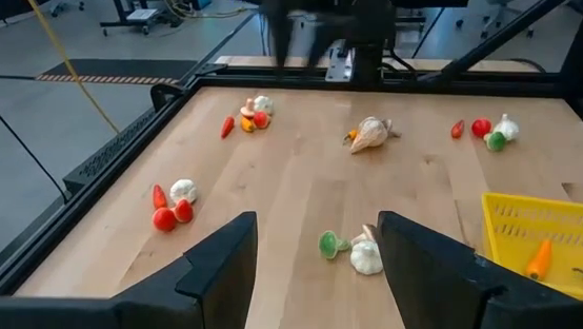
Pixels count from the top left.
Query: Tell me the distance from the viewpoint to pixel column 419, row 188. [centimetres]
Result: 46.8 cm
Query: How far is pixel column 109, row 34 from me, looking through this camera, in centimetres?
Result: 452.0 cm
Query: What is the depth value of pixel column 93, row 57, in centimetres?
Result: 381.9 cm
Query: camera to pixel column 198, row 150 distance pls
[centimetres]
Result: 57.6 cm
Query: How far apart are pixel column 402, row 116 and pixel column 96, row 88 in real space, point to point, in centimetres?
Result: 327.7 cm
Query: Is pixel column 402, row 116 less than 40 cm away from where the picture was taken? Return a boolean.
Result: false
